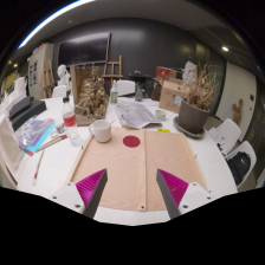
### how far away is the white table seen at (211,154) from the camera in this shot
A: 30.5 centimetres
B: 18.9 centimetres
C: 49.0 centimetres
D: 11.8 centimetres
C

### Estimate the real-world distance between the red label seen at (70,121) and the white cup seen at (102,130).
A: 15.2 centimetres
B: 30.5 centimetres
C: 61.1 centimetres
D: 122.5 centimetres
A

### I need to know if the red label seen at (70,121) is closer than 73 centimetres to the camera.
A: No
B: Yes
B

### The tan mat seen at (130,166) is how far from the camera?
A: 40.8 centimetres
B: 28.6 centimetres
A

### how far away is the plant seen at (199,91) from the camera in this shot
A: 95.5 centimetres
B: 161.7 centimetres
C: 56.5 centimetres
C

### How far into the scene is the white cup seen at (102,130), counting from the camera?
A: 44.8 centimetres
B: 303.6 centimetres
C: 160.4 centimetres
D: 84.7 centimetres
A

### From this vantage point, how far off is the spot at (132,58)?
A: 126.1 centimetres
B: 196.3 centimetres
C: 81.0 centimetres
D: 52.0 centimetres
B

